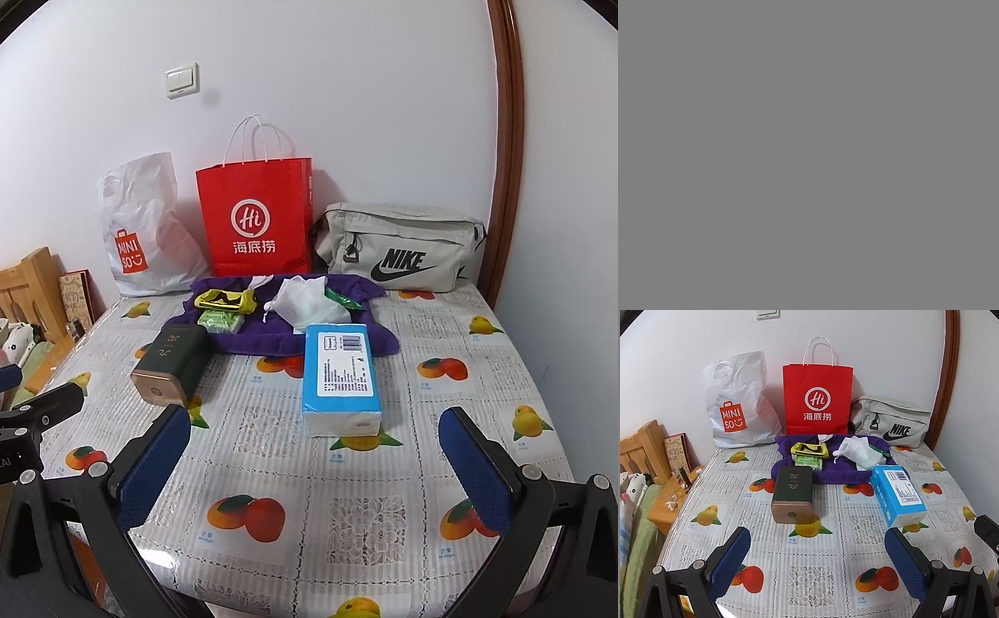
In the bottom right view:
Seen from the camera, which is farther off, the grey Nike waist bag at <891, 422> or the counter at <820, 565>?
The grey Nike waist bag
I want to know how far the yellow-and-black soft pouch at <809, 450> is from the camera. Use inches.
About 19.1 inches
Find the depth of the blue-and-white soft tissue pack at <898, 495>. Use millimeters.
About 325 millimeters
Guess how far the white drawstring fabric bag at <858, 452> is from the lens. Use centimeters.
About 46.4 centimeters
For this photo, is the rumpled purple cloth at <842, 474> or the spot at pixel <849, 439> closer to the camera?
The rumpled purple cloth at <842, 474>
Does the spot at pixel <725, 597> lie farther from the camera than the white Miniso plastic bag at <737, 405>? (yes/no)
No
